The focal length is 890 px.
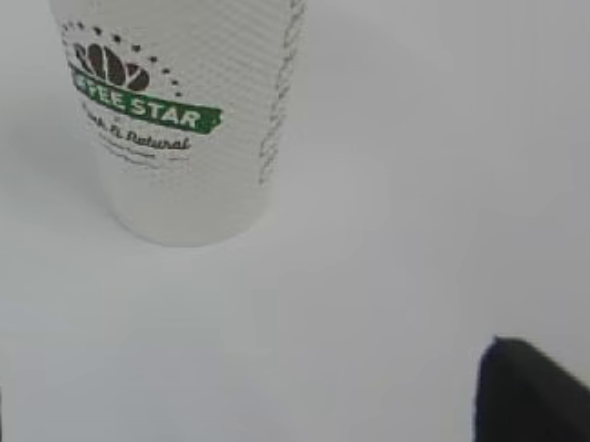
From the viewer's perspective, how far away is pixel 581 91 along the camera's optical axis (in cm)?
37.0

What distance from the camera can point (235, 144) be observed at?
0.266 m

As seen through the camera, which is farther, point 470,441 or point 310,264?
point 310,264

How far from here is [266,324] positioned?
275mm

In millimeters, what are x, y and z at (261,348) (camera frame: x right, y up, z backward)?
(-10, -38, -268)

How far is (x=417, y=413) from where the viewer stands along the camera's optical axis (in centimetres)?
25.4

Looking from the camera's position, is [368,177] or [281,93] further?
[368,177]

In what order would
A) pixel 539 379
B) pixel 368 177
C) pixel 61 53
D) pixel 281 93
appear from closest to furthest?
pixel 539 379, pixel 281 93, pixel 368 177, pixel 61 53

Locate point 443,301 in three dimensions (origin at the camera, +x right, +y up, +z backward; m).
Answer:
(0.046, -0.025, -0.285)

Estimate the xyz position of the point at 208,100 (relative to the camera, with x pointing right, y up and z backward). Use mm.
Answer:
(-24, 34, -248)

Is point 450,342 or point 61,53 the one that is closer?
point 450,342

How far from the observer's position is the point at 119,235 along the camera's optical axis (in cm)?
30.0

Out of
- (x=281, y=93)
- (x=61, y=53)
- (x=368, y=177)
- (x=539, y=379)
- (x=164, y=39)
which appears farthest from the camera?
(x=61, y=53)

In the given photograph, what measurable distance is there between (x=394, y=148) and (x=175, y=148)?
0.107 meters

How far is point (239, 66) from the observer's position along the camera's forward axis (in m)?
0.243

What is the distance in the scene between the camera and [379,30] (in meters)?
0.402

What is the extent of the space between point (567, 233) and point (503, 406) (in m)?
0.209

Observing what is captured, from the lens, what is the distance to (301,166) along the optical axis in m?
0.330

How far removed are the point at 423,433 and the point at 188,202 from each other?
97 mm

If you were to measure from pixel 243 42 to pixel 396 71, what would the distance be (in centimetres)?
15.3

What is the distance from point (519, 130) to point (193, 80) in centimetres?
15.8

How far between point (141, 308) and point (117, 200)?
39mm

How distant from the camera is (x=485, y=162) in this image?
0.335 meters
